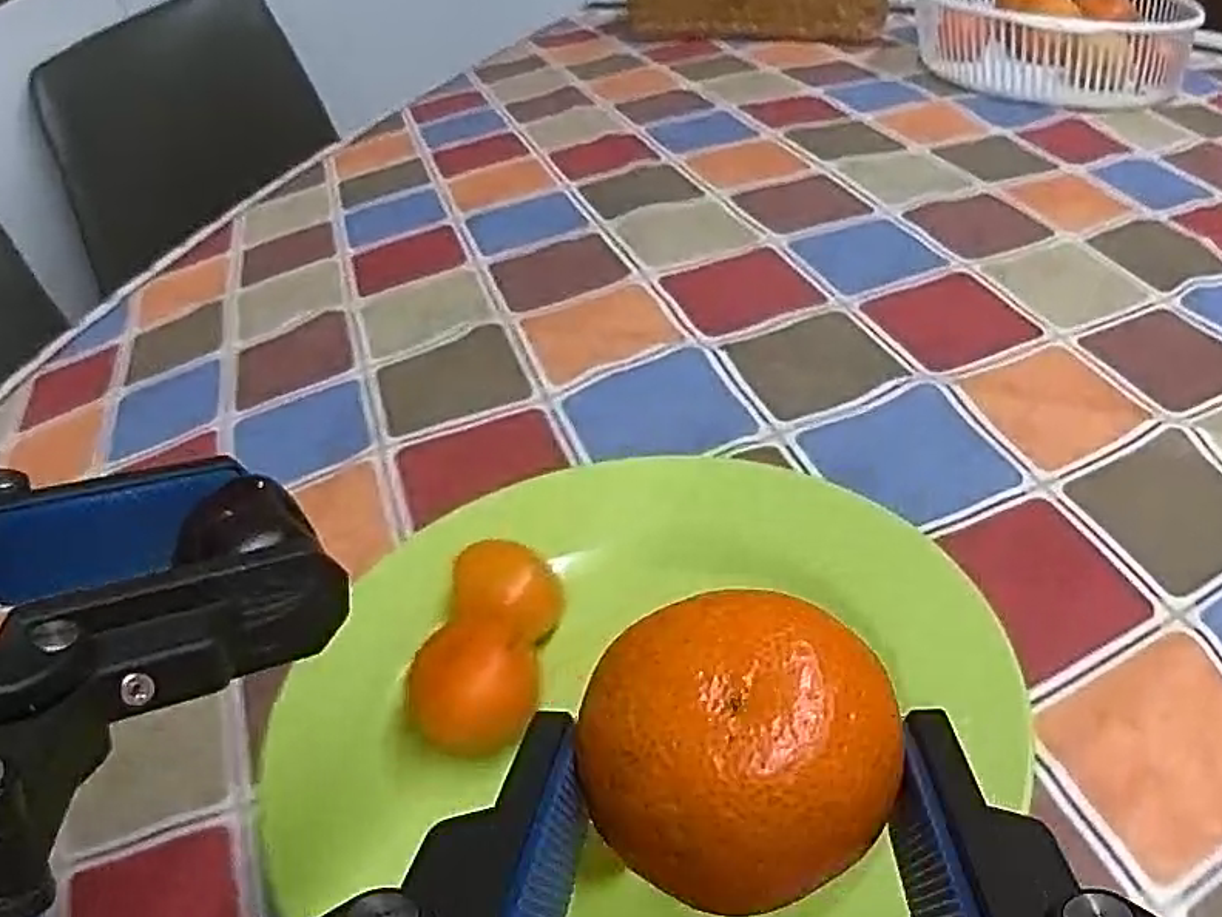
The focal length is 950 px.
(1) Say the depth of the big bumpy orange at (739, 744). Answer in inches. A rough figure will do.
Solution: 4
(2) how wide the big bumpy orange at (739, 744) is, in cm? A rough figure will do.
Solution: 4
